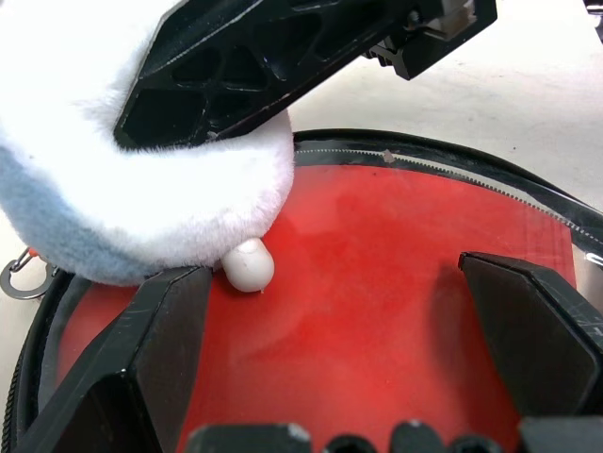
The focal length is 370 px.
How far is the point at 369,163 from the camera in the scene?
0.139 m

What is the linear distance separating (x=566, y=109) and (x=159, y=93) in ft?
0.657

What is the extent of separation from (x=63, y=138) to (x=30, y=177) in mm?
10

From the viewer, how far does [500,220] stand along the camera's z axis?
11.6 cm

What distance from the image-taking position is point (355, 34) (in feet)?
0.259

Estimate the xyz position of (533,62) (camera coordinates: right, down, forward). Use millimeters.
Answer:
(139, -101, 223)

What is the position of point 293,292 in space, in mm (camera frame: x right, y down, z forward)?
(-3, 18, 108)

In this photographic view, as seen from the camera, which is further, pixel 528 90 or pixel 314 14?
pixel 528 90

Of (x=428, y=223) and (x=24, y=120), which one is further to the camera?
(x=428, y=223)

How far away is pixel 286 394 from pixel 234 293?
0.108ft

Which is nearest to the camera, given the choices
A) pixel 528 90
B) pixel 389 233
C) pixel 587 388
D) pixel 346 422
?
pixel 587 388

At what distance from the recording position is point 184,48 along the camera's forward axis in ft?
0.238

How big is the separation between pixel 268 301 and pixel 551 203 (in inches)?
3.76

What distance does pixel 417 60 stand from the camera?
9.3 cm

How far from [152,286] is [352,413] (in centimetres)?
5.4

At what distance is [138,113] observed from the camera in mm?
78

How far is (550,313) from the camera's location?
0.067 metres

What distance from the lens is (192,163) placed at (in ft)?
0.284

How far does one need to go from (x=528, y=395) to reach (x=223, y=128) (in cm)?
8.7

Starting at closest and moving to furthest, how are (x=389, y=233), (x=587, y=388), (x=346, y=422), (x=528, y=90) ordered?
(x=587, y=388) → (x=346, y=422) → (x=389, y=233) → (x=528, y=90)

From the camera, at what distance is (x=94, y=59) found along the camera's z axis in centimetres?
7.4

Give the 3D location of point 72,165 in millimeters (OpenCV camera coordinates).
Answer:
(-48, -13, 76)

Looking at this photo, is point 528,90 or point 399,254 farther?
point 528,90
